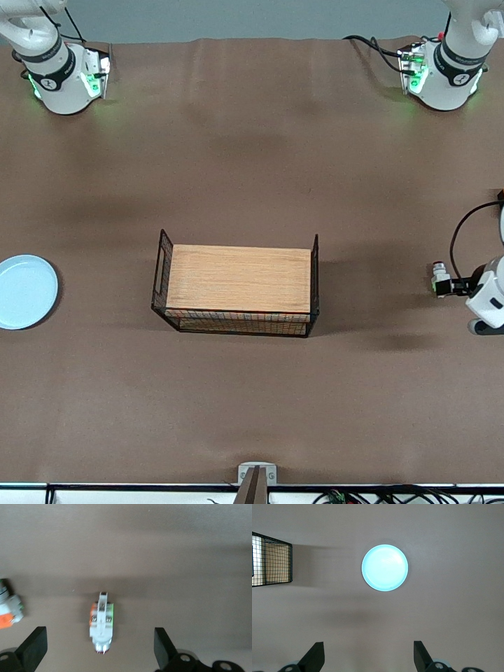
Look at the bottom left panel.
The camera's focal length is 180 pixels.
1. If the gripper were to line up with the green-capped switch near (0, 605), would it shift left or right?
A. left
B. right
A
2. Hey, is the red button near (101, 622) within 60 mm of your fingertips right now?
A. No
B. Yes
A
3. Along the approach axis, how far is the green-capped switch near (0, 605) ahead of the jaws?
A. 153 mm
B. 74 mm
B
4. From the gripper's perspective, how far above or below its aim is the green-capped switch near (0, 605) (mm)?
7 mm up
